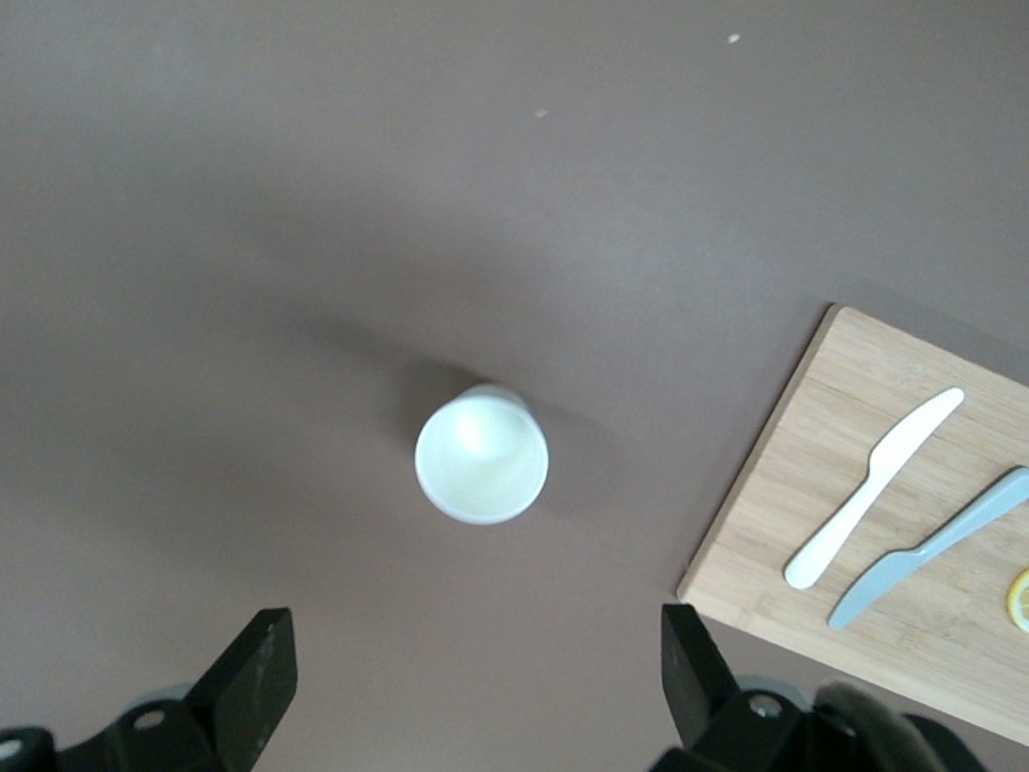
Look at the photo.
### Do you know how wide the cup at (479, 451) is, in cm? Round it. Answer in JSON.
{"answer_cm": 8}

